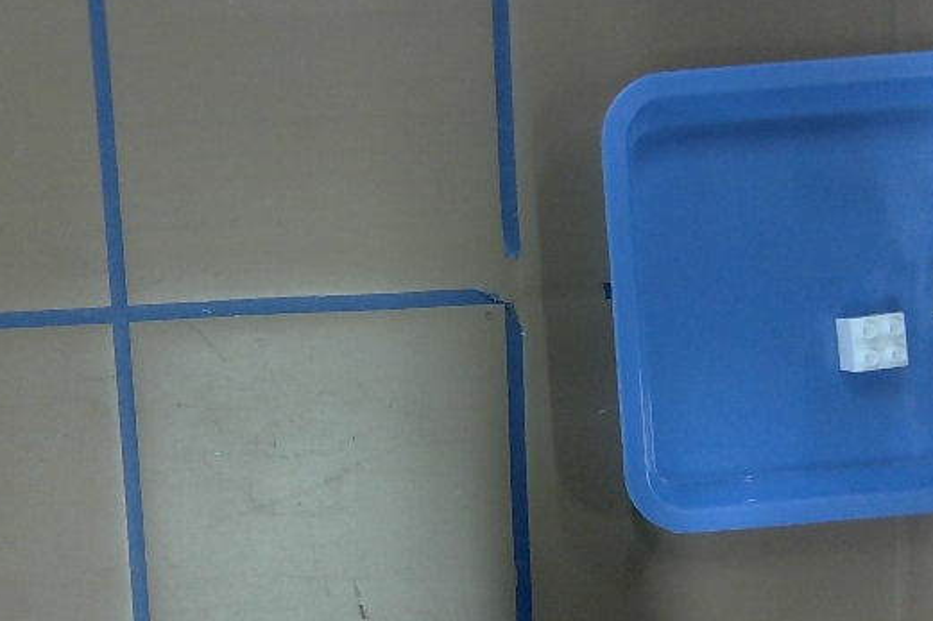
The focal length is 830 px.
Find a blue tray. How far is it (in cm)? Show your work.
Location: (790, 199)
Edges: (799, 63), (832, 520)
Apparent span = √((832 - 799)² + (520 - 63)²) = 458 px
Physical span ≈ 26.2 cm
Depth = focal length × physical span / apparent span = 830 × 26.2 / 458 = 47.5 cm
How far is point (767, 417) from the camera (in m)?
0.509
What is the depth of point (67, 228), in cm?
50.8
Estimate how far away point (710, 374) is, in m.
0.507
